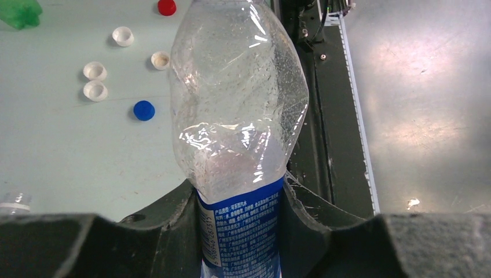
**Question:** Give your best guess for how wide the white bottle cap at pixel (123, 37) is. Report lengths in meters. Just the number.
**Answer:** 0.031

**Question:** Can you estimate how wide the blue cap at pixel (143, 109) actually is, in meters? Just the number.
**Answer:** 0.031

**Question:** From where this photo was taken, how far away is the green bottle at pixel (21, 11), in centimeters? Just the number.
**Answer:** 39.6

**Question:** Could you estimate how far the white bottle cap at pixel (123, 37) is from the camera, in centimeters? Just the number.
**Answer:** 42.3

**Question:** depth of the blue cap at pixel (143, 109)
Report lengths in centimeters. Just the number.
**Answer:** 38.4

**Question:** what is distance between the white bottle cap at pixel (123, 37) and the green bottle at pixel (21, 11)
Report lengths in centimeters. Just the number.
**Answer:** 15.5

